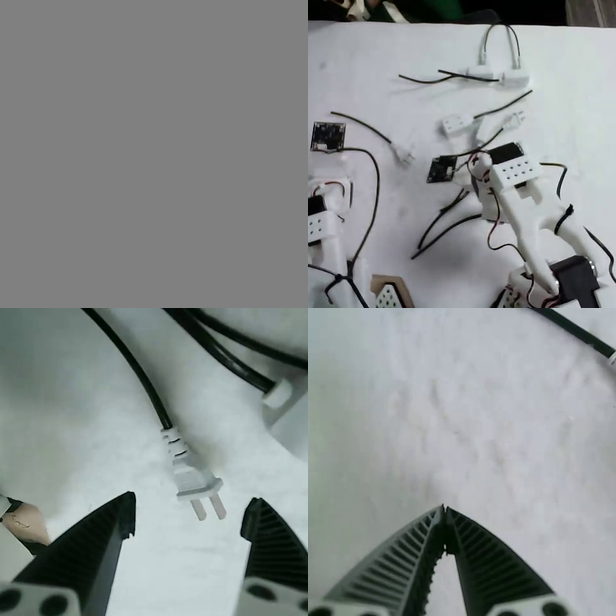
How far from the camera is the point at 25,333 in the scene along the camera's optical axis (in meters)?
0.129

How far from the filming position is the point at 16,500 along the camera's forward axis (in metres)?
0.182

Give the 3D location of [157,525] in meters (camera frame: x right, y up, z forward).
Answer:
(0.002, -0.039, 0.179)

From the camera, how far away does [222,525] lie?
17.2 cm

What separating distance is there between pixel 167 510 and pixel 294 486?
70 mm

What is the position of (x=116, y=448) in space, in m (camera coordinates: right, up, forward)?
(-0.020, 0.007, 0.154)

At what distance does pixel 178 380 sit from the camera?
131 mm

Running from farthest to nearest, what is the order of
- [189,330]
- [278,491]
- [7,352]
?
[278,491] > [7,352] > [189,330]

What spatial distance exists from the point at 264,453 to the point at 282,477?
0.059 feet

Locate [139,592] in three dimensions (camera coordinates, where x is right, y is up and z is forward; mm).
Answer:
(-11, -97, 216)

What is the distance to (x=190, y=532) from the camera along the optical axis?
0.586 feet

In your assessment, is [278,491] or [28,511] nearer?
[278,491]

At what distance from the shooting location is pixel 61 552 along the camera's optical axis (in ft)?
0.301

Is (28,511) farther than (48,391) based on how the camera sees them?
Yes

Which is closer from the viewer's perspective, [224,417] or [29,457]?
[224,417]

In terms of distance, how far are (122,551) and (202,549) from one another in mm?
54

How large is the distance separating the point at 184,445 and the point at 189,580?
0.110 meters

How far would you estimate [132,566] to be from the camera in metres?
0.202

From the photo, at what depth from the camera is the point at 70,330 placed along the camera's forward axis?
126 millimetres

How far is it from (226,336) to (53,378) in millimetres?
81

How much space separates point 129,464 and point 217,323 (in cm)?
8.1

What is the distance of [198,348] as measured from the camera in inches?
4.84

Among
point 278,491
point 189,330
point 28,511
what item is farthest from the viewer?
point 28,511
